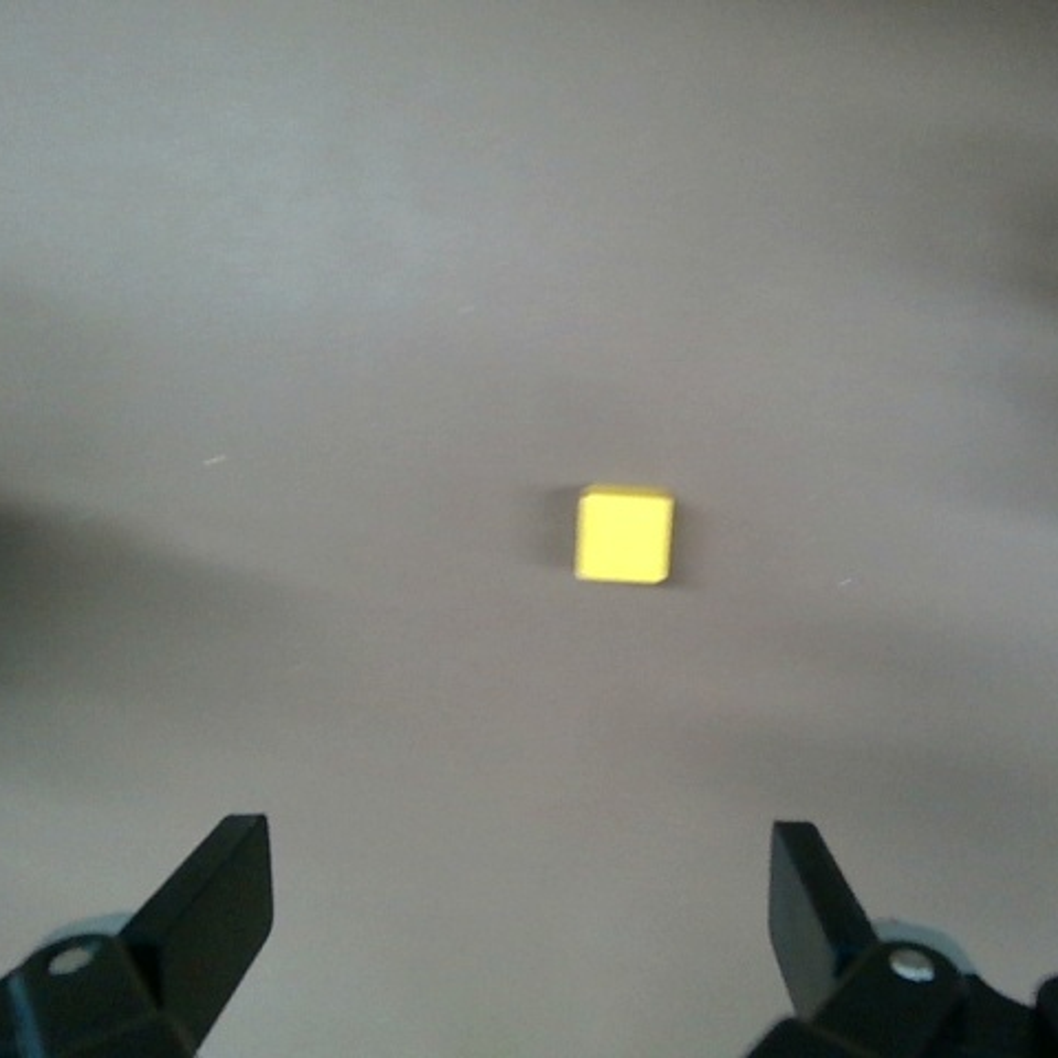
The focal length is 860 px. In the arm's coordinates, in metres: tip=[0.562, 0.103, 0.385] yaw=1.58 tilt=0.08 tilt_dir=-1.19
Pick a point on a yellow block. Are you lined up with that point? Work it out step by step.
Yellow block: at (627, 523)
Spot straight below the gripper: (604, 546)
Error right in the picture ≈ 0.014 m
Error up in the picture ≈ 0.014 m
Picture right, in the arm's axes = (cos(yaw), sin(yaw)) = (cos(1.58), sin(1.58)) = (-0.009, 1.000)
Picture up, in the arm's axes = (-sin(yaw), cos(yaw)) = (-1.000, -0.009)
Move = error right · picture right + error up · picture up = 0.014 · (-0.009, 1.000) + 0.014 · (-1.000, -0.009) = (-0.014, 0.014) m
Target = tip + move = (0.562, 0.103) + (-0.014, 0.014) = (0.548, 0.117) m
Length of the move = √((-0.014)² + 0.014²) = 0.01980 m
Lined up (within 0.02 m)? 0.01980 < 0.02, so yes
